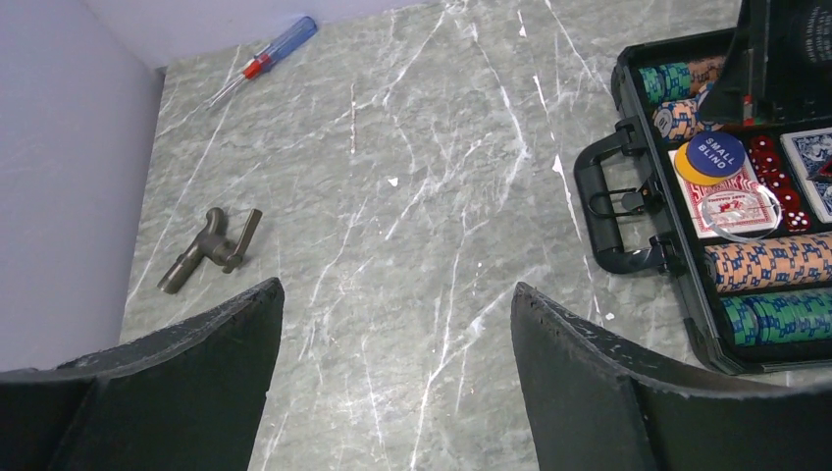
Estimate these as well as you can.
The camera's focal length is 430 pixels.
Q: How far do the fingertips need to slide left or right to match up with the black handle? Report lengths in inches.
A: 7.5 inches to the right.
